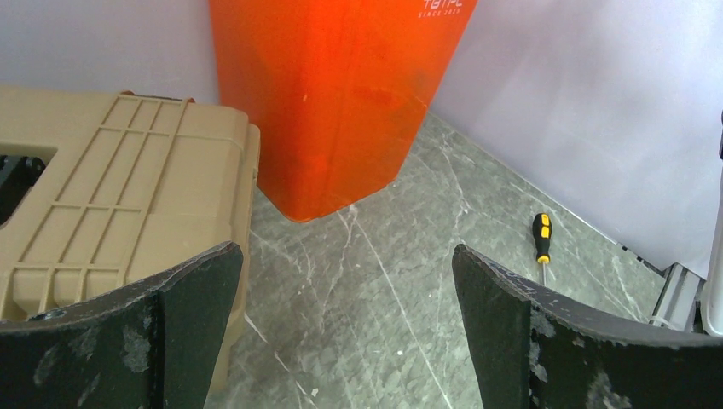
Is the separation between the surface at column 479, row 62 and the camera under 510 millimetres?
no
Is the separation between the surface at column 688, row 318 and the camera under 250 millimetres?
no
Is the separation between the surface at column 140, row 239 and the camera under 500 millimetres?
yes
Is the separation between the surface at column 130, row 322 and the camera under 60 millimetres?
no
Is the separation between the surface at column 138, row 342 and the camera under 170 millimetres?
yes
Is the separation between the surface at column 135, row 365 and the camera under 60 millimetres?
no
